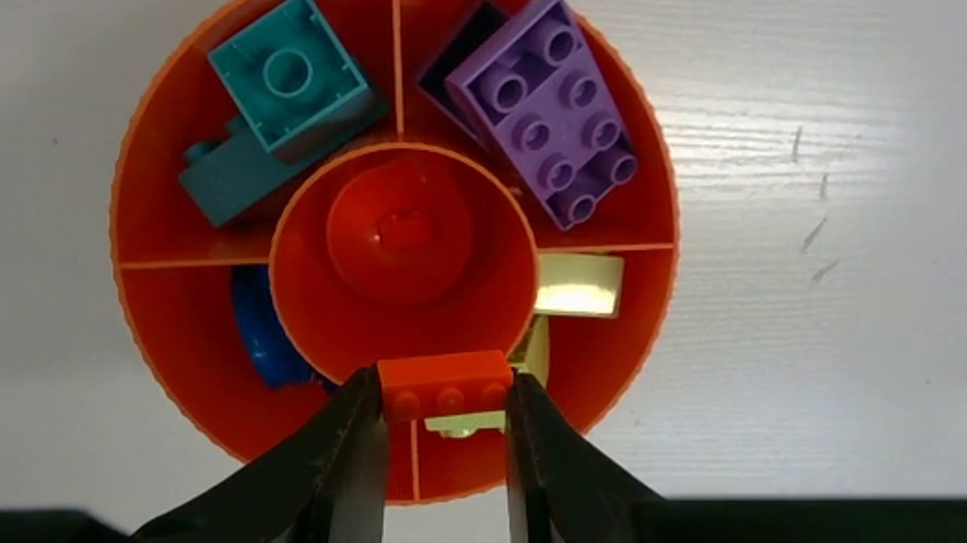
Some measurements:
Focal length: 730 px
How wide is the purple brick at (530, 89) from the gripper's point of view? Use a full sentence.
The width of the purple brick at (530, 89) is 30 mm.

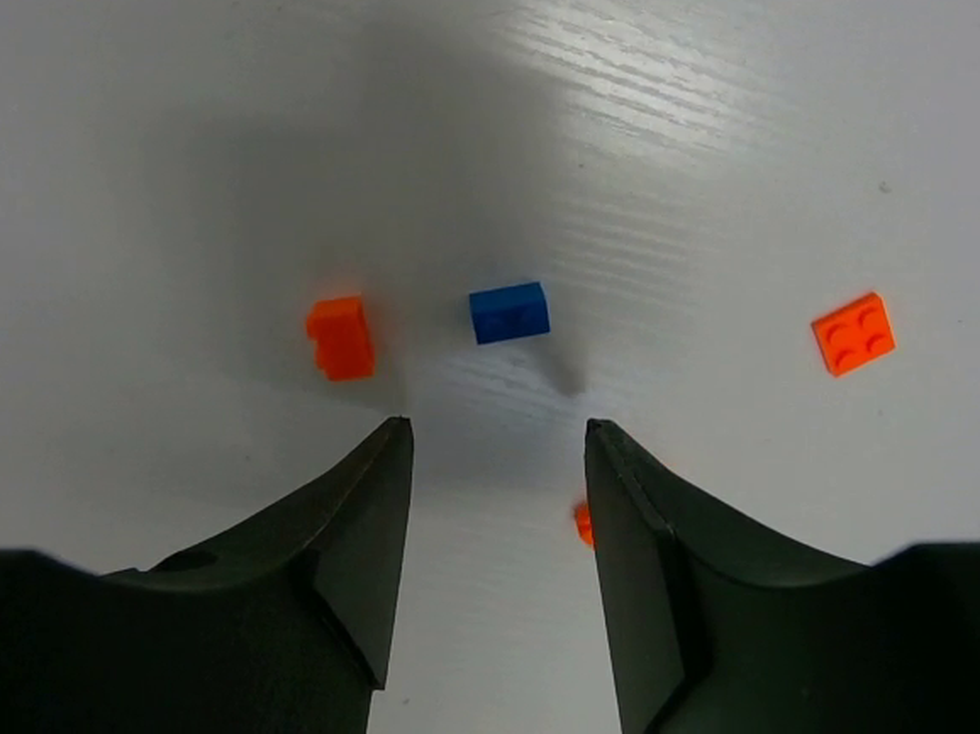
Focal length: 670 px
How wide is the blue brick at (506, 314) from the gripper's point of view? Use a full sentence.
The width of the blue brick at (506, 314) is 11 mm.

